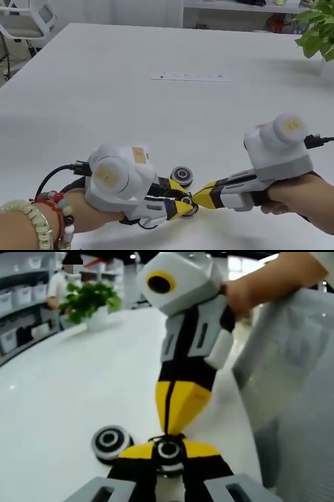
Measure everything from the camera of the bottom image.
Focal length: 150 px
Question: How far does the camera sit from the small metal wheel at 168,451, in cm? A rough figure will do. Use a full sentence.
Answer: The small metal wheel at 168,451 has a depth from the camera of 12 cm.

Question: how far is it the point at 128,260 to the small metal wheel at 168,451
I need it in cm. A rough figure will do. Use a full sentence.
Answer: A string stretched from the point at 128,260 to the small metal wheel at 168,451 would measure 558 cm.

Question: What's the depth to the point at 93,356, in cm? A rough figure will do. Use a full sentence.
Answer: From the lens, the point at 93,356 is about 39 cm away.

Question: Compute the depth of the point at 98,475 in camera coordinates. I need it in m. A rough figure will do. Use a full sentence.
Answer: From where the picture was taken, the point at 98,475 is about 0.11 m away.

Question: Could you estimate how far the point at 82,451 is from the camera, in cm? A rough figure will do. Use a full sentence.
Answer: In this image, the depth of the point at 82,451 is roughly 13 cm.

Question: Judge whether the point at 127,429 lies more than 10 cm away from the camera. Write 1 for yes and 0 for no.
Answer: 1

